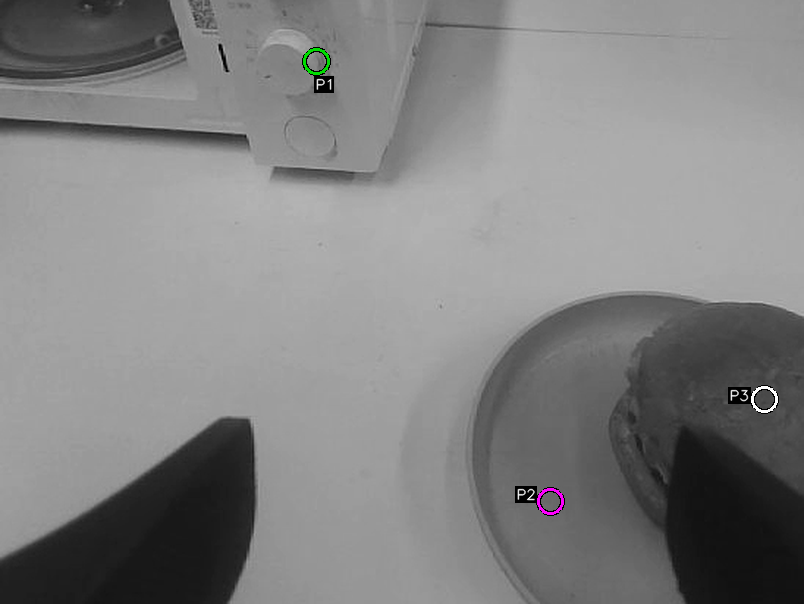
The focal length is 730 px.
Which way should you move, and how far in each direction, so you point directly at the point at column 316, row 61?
8.7 cm left, 3.8 cm up
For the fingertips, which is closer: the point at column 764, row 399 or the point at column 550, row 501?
The point at column 764, row 399
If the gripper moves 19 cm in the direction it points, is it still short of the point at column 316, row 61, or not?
Yes
